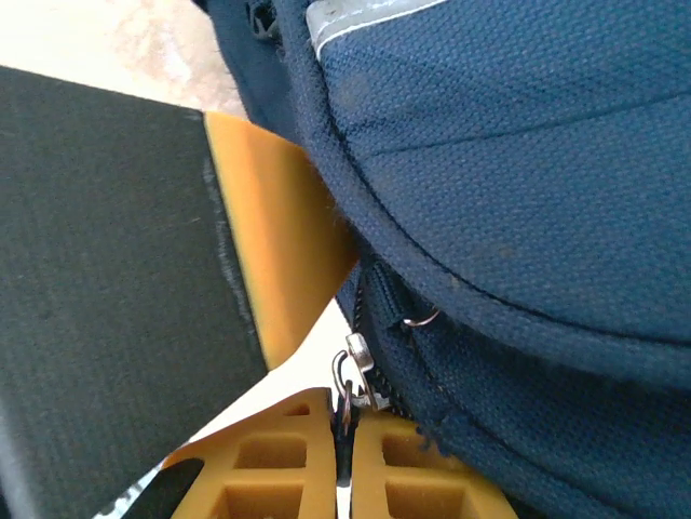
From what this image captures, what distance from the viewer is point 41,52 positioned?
287 millimetres

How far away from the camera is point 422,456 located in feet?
0.23

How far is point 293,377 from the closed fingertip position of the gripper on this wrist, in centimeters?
12.7

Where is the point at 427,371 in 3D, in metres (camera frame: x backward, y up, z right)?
(-0.065, -0.018, 0.012)

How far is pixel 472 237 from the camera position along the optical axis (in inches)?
2.15

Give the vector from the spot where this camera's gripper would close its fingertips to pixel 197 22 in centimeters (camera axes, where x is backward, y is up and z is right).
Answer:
(-12.9, 16.1, -8.1)

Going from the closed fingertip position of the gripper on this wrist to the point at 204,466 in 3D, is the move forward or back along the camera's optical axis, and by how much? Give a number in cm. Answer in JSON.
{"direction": "back", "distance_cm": 3.2}

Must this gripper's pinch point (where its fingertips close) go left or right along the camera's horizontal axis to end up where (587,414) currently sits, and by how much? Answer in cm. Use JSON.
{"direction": "right", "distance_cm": 2.9}

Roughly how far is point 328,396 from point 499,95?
6.5 cm

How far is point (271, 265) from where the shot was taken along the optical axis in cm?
6.3

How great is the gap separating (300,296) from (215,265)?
1.5 cm

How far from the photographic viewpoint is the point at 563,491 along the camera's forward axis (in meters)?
0.05

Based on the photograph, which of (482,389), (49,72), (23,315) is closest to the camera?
(23,315)

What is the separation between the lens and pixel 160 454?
4.7 centimetres

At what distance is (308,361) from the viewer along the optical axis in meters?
0.21

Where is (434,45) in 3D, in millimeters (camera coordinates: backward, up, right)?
(-74, 37, 15)

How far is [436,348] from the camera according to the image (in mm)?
65

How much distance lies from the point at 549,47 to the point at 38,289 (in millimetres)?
78

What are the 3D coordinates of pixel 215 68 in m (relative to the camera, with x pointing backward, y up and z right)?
(-0.218, 0.099, -0.069)

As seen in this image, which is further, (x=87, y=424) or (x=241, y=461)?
(x=241, y=461)

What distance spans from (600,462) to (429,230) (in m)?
0.04

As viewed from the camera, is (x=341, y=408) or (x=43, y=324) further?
(x=341, y=408)

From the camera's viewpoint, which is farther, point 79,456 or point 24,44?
point 24,44

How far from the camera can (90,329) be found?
0.142ft

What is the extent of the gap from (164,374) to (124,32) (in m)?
0.27

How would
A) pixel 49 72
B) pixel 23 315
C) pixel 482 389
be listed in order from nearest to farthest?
pixel 23 315, pixel 482 389, pixel 49 72

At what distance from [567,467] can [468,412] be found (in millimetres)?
14
